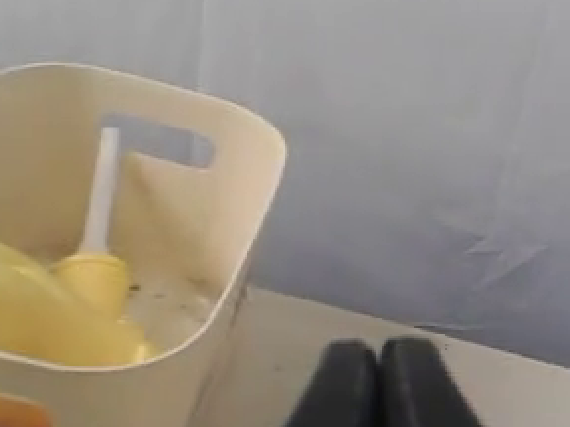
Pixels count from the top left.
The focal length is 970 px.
nearer the camera, pixel <107, 246> or pixel <157, 382>: Pixel <157, 382>.
pixel <99, 234> distance from pixel <448, 248>: 306 millimeters.
camera-to-pixel <555, 101> distance: 677 millimeters.
